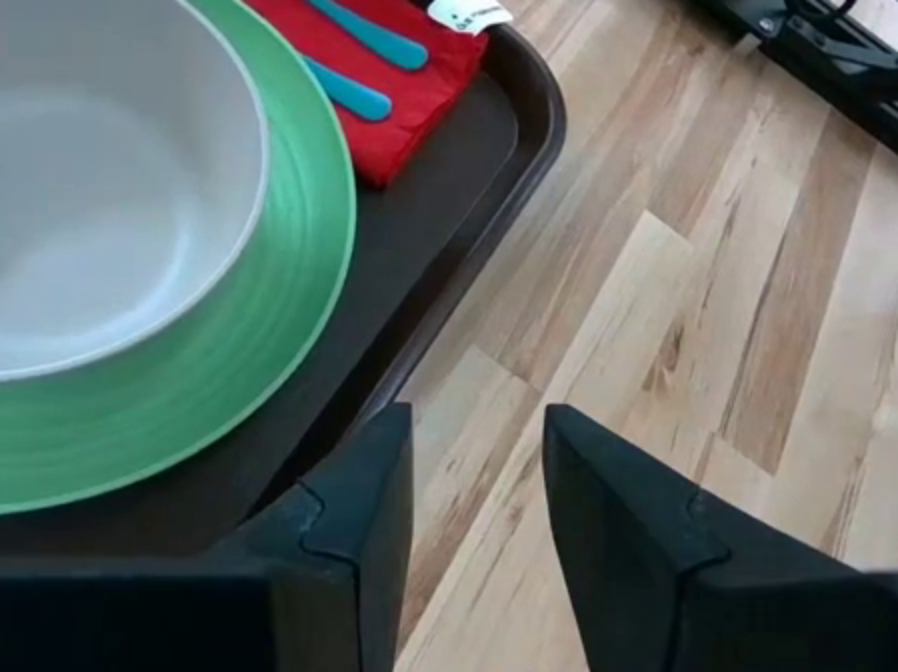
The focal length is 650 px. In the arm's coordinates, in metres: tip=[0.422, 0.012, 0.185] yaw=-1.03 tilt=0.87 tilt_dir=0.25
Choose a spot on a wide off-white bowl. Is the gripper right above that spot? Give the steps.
Wide off-white bowl: pixel (27, 129)
Spot straight below the gripper: (316, 567)
Gap right in the image ≈ -0.141 m
Gap up in the image ≈ 0.166 m
Image right, in the arm's axes = (cos(yaw), sin(yaw)) = (cos(-1.03), sin(-1.03)) = (0.515, -0.857)
Image up, in the arm's axes = (-sin(yaw), cos(yaw)) = (0.857, 0.515)
Move = gap right · image right + gap up · image up = -0.141 · (0.515, -0.857) + 0.166 · (0.857, 0.515) = (0.070, 0.206) m
Target = tip + move = (0.422, 0.012) + (0.070, 0.206) = (0.492, 0.218) m
Length of the move = √(0.070² + 0.206²) = 0.218 m
Lined up (within 0.02 m)? 0.218 ≥ 0.02, so no
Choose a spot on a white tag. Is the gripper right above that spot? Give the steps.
White tag: pixel (467, 9)
Spot straight below the gripper: (316, 567)
Gap right in the image ≈ 0.056 m
Gap up in the image ≈ 0.299 m
Image right, in the arm's axes = (cos(yaw), sin(yaw)) = (cos(-1.03), sin(-1.03)) = (0.515, -0.857)
Image up, in the arm's axes = (-sin(yaw), cos(yaw)) = (0.857, 0.515)
Move = gap right · image right + gap up · image up = 0.056 · (0.515, -0.857) + 0.299 · (0.857, 0.515) = (0.285, 0.106) m
Target = tip + move = (0.422, 0.012) + (0.285, 0.106) = (0.707, 0.118) m
Length of the move = √(0.285² + 0.106²) = 0.304 m
Lined up (within 0.02 m)? 0.304 ≥ 0.02, so no
